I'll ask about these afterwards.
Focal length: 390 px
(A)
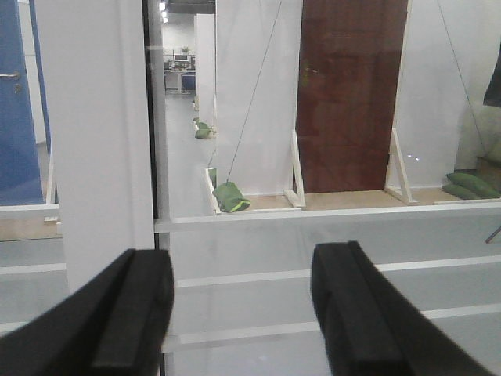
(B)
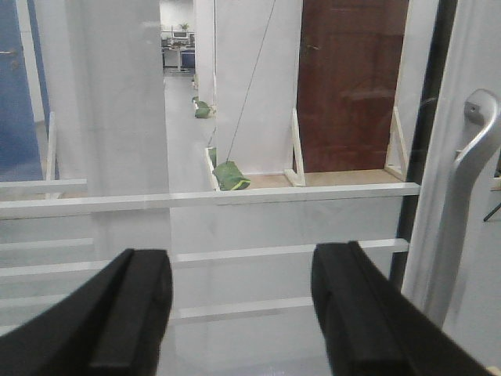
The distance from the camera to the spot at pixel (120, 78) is 37.6cm.
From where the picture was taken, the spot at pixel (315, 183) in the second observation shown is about 43.1cm away.
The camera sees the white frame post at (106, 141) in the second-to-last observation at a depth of 33.7cm.
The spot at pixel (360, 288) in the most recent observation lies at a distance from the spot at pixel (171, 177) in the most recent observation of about 33.4cm.
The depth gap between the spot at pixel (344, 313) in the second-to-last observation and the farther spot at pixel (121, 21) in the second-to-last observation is 22.9cm.
